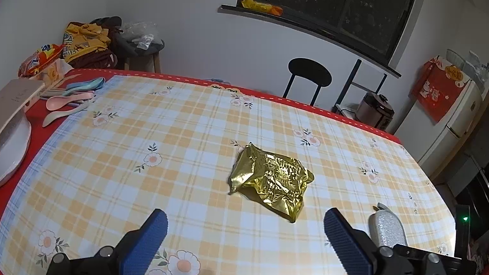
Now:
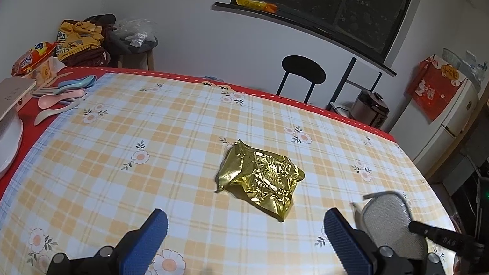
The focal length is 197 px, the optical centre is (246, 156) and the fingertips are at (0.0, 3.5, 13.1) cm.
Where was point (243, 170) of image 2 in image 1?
[256, 172]
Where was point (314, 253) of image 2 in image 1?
[324, 253]
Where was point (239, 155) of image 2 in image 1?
[250, 158]
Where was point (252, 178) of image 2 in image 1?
[264, 180]
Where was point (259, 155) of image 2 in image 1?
[270, 158]
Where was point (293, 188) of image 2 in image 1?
[304, 190]
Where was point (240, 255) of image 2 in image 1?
[253, 255]
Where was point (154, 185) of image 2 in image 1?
[167, 187]
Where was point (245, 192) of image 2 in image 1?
[257, 194]
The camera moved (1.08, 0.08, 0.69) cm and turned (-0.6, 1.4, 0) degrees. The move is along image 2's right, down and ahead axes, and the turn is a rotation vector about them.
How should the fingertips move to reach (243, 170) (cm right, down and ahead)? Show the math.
Match in image 1: (256, 172)
Lens distortion: small
Without the rotation = (256, 172) rotated by (0.6, -1.4, 0) degrees = (251, 170)
Shift in x = 251 - 243 = 8 px, too small to triangulate
Depth ≈ 30.0 cm
Right of the camera = (x - centre x) · depth / focal length = (243 - 246) · 30.0 / 197 = -0.5 cm
Down from the camera = (y - centre y) · depth / focal length = (170 - 156) · 30.0 / 197 = 2.1 cm
From the fingertips = (right, down, depth) - fingertips = (-0.5, 2.1, 30.0) - (0.0, 3.5, 13.1) = (-0.5, -1.4, 16.9) cm
Between the fingers? no
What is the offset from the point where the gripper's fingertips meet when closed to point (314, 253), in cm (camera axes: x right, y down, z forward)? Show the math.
Match in image 1: (324, 253)
Lens distortion: too large to triangulate
Depth ≈ 24.9 cm
Right of the camera ≈ 10.0 cm
Down from the camera ≈ 14.1 cm
From the fingertips = (right, down, depth) - fingertips = (10.0, 14.1, 24.9) - (0.0, 3.5, 13.1) = (10.0, 10.6, 11.8) cm
Between the fingers? no
